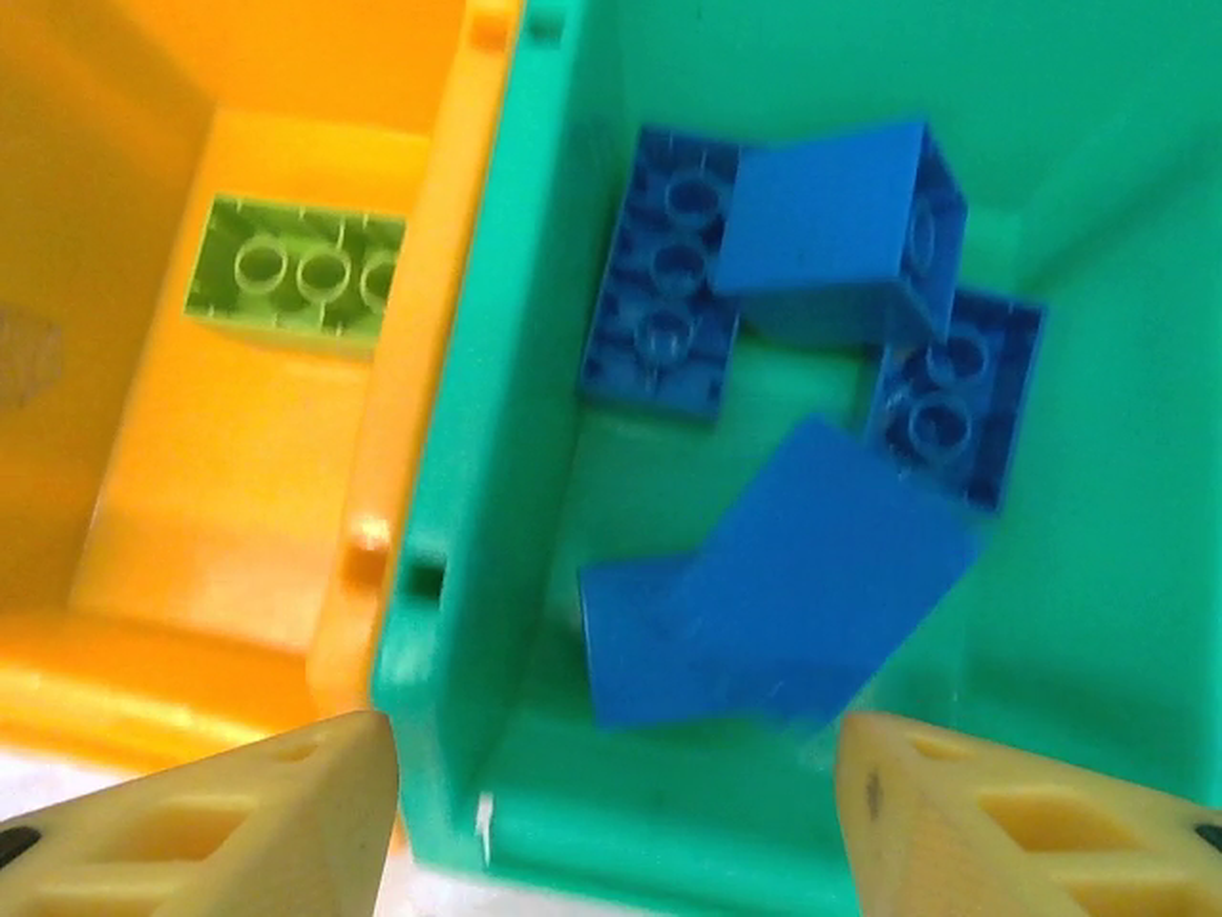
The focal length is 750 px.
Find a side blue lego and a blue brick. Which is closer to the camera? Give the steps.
Side blue lego: pixel (842, 247), depth ≈ 13.7 cm
Blue brick: pixel (659, 344), depth ≈ 16.5 cm
Compare the depths: 13.7 < 16.5
Answer: side blue lego
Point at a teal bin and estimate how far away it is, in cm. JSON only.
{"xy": [1075, 113], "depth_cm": 14.7}
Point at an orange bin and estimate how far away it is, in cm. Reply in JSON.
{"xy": [205, 482], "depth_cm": 19.3}
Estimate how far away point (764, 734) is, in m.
0.17
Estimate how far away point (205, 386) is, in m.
0.20
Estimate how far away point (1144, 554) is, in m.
0.12
